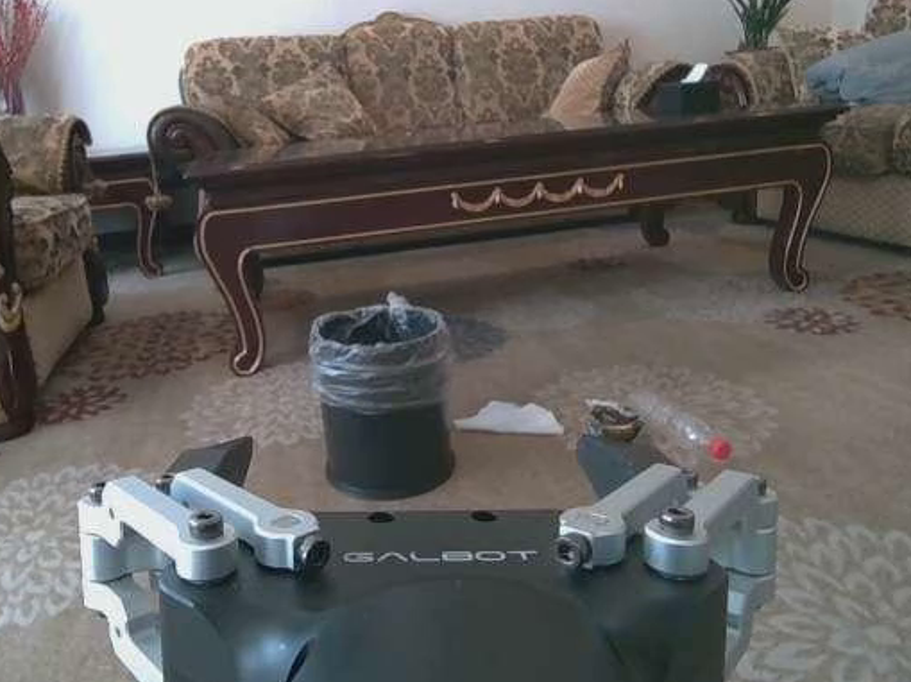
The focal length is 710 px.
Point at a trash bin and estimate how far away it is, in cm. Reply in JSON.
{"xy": [380, 358], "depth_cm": 107.4}
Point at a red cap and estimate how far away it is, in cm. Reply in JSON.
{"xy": [718, 448], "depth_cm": 112.2}
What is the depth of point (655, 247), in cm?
261.5
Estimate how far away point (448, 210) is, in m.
1.723
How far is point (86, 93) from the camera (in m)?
3.418
